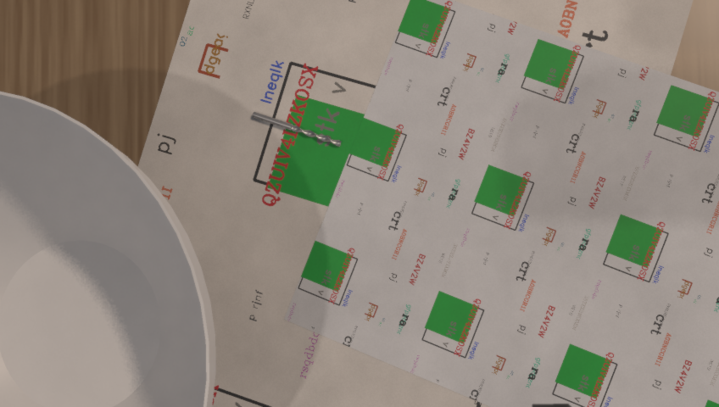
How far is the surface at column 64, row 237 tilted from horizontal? 44 degrees.
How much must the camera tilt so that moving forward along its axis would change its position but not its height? 83 degrees.
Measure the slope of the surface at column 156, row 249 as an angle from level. 49 degrees.
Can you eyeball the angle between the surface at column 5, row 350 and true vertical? 90 degrees.
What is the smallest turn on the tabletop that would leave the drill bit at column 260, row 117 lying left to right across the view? 19 degrees.
